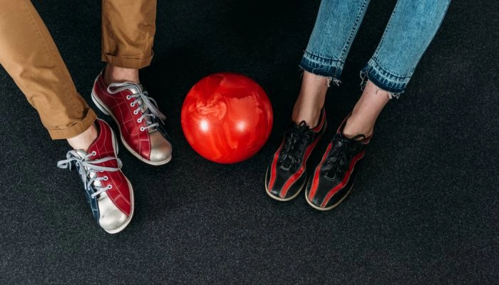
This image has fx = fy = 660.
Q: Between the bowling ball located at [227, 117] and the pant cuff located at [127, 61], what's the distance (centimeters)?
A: about 31.6cm
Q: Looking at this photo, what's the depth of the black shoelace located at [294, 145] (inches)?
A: about 65.4in
